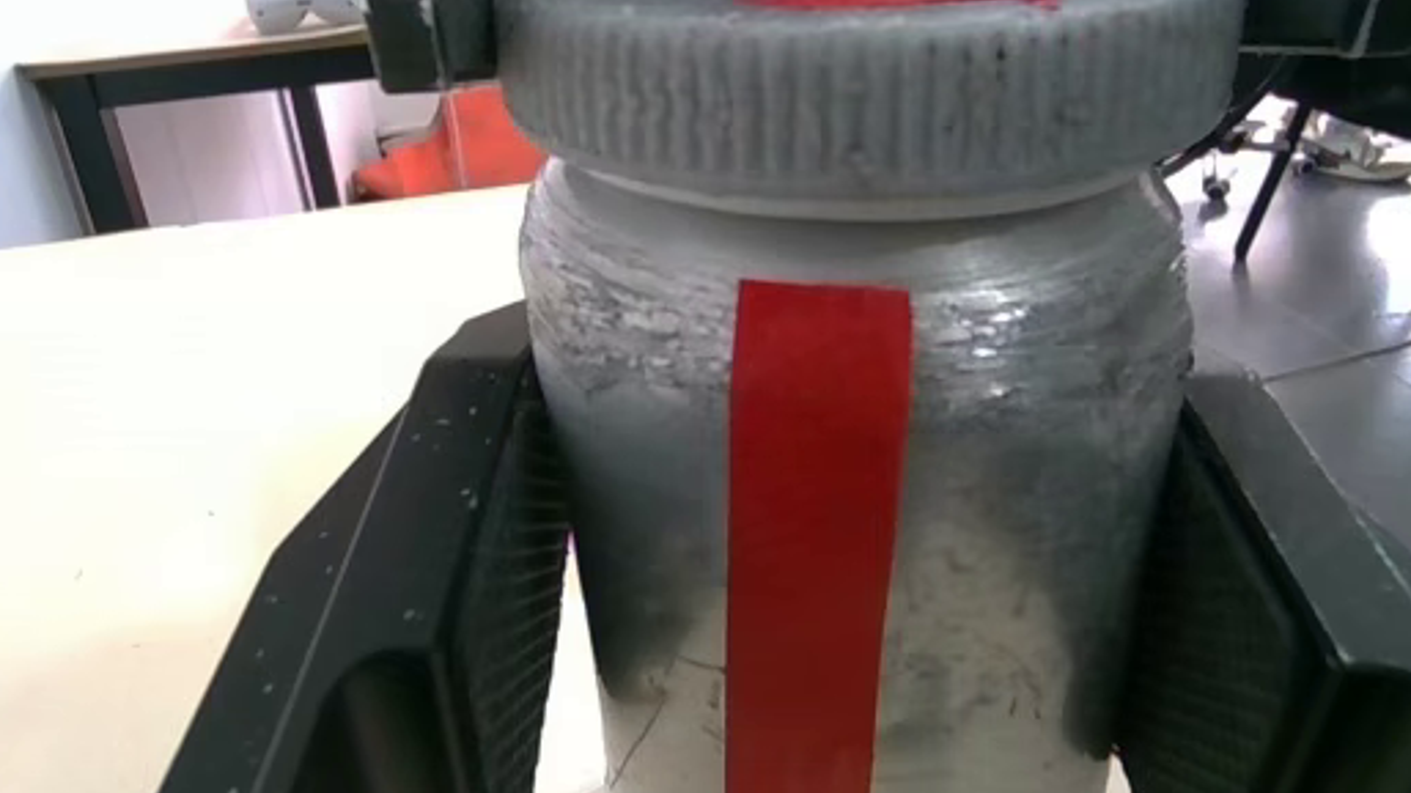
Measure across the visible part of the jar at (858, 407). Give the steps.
Actual size ≈ 4.2 cm
Endpoints: (550, 407), (1179, 407)
Size in the image = 1179 - 550 = 629 px
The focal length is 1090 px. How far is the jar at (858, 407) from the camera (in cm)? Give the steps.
Distance = focal length · actual size / size in the image = 1090 · 4.2 / 629 = 7.3 cm
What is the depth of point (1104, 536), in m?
0.069
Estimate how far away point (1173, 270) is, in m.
0.069
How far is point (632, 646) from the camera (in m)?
0.076
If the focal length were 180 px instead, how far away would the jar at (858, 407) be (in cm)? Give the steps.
Distance = focal length · actual size / size in the image = 180 · 4.2 / 629 = 1.2 cm
